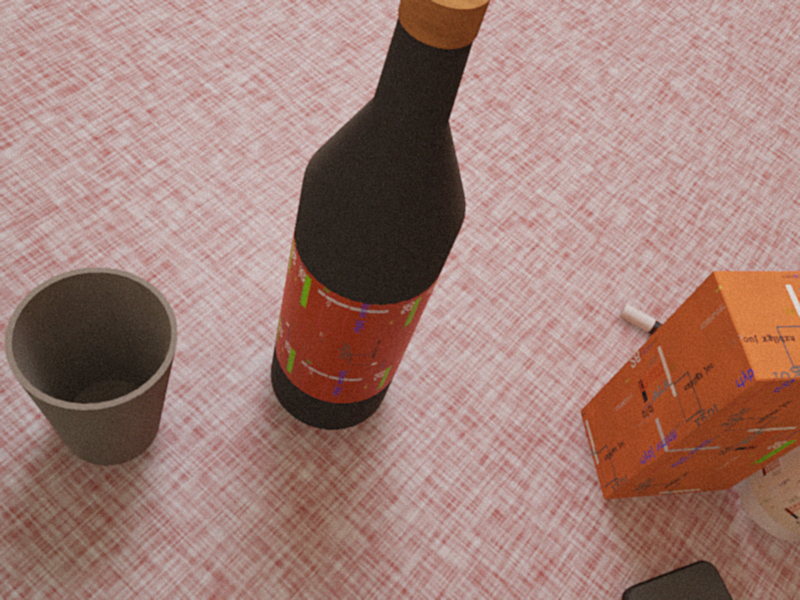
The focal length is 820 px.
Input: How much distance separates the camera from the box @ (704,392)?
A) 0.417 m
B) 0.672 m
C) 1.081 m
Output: A
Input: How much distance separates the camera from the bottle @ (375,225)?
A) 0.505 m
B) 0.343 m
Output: B
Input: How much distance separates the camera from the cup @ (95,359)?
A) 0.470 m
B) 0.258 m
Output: A
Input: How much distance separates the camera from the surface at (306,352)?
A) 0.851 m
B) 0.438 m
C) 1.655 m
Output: B
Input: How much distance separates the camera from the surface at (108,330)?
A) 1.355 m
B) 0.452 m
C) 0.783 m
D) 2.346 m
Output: B
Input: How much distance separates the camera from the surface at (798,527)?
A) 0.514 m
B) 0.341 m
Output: A
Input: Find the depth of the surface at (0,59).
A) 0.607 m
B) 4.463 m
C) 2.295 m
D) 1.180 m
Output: A
